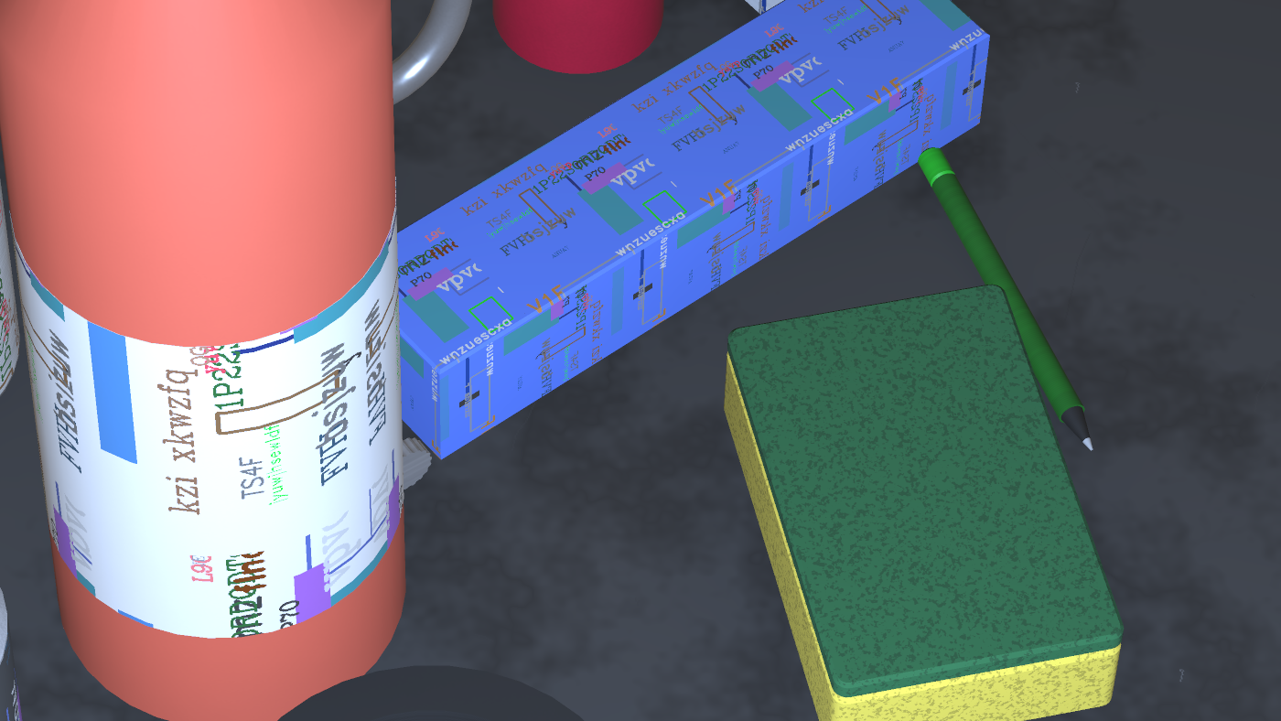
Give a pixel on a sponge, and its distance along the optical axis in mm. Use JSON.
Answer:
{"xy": [920, 513], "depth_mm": 1242}

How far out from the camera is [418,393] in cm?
127.7

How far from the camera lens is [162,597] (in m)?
1.195

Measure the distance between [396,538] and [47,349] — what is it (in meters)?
0.123

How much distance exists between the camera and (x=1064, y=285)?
132.9 cm

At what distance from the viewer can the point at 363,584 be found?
1.218 m

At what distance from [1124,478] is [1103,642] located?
0.080 m

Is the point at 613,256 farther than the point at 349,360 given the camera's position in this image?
Yes

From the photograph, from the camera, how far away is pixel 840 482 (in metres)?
1.247

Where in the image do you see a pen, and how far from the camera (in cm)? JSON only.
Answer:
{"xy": [1003, 278], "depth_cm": 132.0}

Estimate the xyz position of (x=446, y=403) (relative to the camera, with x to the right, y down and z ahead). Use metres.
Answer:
(-0.049, 0.011, 1.271)

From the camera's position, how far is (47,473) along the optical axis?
119.8cm

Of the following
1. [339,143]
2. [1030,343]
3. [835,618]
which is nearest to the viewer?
[339,143]

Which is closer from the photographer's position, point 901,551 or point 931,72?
point 901,551

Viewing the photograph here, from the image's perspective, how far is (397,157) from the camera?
135.0 cm

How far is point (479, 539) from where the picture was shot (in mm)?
1274

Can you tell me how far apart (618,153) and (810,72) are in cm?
5.8

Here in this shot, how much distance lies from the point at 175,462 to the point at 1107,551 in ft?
0.855

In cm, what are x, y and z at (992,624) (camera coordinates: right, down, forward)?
(8.6, 6.5, 122.2)
